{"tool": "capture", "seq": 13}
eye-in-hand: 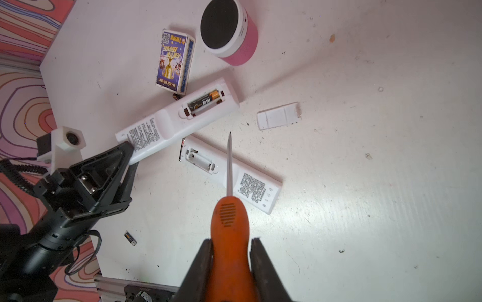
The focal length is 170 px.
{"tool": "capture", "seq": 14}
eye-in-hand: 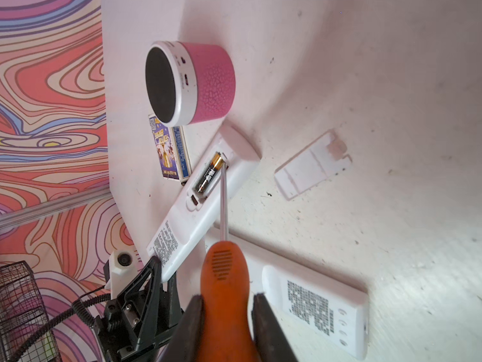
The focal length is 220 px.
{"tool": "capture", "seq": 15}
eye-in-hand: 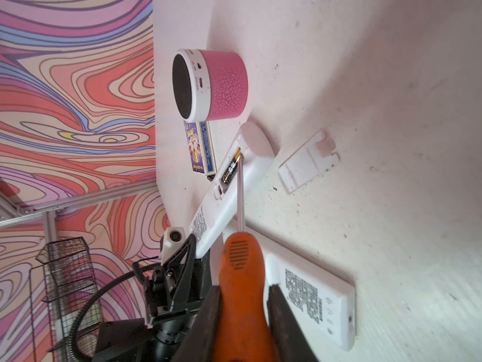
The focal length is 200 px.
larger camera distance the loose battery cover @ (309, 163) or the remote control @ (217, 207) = remote control
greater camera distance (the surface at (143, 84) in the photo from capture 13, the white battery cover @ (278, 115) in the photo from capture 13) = surface at (143, 84) in the photo from capture 13
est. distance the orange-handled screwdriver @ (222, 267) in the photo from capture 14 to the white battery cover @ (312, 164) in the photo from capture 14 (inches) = 3.9
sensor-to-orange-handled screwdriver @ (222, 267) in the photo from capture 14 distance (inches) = 3.7
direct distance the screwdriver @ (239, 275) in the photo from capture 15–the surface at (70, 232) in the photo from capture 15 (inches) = 36.3
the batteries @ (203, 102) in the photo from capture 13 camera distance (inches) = 9.2
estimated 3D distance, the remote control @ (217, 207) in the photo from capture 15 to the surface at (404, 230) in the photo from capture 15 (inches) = 6.4
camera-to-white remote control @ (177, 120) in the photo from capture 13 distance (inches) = 9.0
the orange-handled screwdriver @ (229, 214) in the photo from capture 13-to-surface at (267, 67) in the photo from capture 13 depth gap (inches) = 5.7
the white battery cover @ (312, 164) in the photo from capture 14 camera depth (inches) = 6.2
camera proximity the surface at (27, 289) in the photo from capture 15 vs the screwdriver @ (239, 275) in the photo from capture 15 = screwdriver @ (239, 275) in the photo from capture 15
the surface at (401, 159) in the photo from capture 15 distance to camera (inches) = 4.1
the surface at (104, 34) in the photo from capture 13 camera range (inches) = 14.9
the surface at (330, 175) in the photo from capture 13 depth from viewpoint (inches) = 8.9
